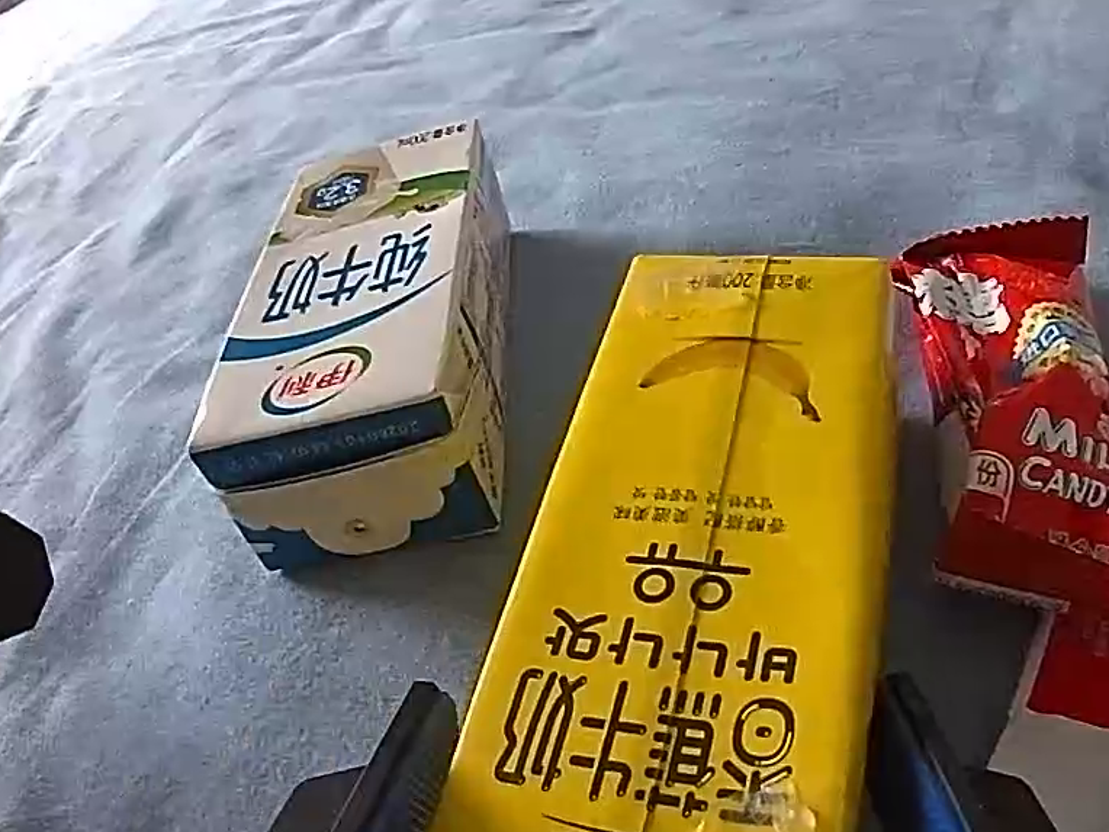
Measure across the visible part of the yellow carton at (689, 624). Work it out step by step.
Real size ≈ 4.8 cm
Opposite edges: (504, 604), (880, 646)
Size in the image = √((880 − 504)² + (646 − 604)²) = 378 px
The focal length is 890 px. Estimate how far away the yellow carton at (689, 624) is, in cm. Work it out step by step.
Depth = focal length × real size ÷ size in the image = 890 × 4.8 ÷ 378 = 11.3 cm
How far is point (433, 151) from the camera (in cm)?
20.6
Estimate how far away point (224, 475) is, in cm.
15.0
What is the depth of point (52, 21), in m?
0.821
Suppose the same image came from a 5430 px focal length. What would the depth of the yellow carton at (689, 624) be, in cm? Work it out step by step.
Depth = focal length × real size ÷ size in the image = 5430 × 4.8 ÷ 378 = 69.0 cm
